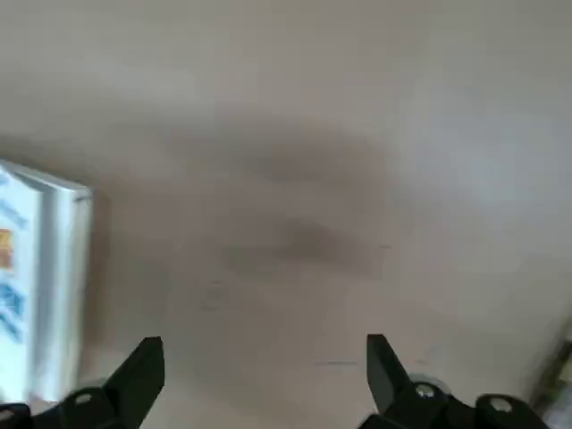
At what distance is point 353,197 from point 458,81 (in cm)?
11.1

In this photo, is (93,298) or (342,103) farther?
(93,298)

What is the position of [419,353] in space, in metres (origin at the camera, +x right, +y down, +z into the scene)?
(0.108, 0.113, 0.282)

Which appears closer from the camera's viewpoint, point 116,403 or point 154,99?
point 116,403

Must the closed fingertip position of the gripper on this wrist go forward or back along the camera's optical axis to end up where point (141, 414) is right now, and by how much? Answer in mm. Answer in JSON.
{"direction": "back", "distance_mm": 37}

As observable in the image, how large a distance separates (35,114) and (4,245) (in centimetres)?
13.5

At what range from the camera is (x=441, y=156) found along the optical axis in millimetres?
255

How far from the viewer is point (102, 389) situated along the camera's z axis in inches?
4.09

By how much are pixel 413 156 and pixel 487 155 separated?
0.05 metres

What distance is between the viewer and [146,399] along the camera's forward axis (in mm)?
123

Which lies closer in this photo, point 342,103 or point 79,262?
point 342,103

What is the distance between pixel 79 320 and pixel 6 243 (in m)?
0.11

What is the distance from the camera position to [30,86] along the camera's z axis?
346mm

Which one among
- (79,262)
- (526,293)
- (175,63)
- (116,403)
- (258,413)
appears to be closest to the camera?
(116,403)

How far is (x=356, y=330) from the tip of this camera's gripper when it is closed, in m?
0.16

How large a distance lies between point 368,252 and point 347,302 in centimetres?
4.7

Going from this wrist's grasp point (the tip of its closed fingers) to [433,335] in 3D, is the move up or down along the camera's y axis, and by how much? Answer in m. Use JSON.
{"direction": "down", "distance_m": 0.041}

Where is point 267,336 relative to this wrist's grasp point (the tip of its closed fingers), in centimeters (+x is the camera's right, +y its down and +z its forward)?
(-0.9, 5.6, 16.2)

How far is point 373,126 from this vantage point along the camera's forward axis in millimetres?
265

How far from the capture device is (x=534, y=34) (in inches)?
9.00

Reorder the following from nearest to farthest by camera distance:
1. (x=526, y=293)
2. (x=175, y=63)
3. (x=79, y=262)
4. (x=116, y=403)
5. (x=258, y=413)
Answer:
(x=116, y=403)
(x=526, y=293)
(x=175, y=63)
(x=258, y=413)
(x=79, y=262)

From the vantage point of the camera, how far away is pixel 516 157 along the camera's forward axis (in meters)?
0.24

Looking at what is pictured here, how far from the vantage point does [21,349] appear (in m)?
0.35

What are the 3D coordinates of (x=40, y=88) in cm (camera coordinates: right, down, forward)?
(-24.6, -12.8, 34.3)

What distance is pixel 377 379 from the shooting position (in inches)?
4.72

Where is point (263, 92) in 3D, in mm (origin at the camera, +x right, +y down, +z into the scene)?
(-20, -102, 284)

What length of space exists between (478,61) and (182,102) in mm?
235
